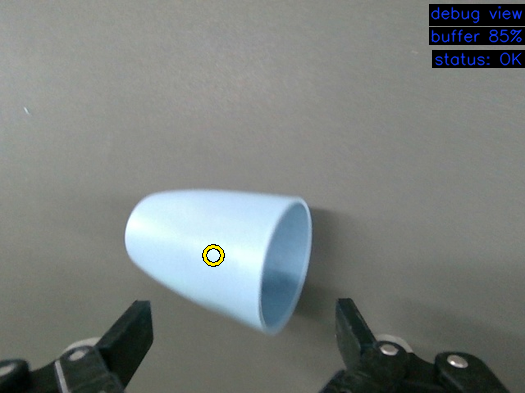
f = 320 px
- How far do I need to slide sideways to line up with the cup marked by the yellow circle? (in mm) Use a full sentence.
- The lateral offset of the cup marked by the yellow circle from the gripper fingertips is 16 millimetres left.
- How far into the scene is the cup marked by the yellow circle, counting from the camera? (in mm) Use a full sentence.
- From the lens, the cup marked by the yellow circle is about 162 millimetres away.
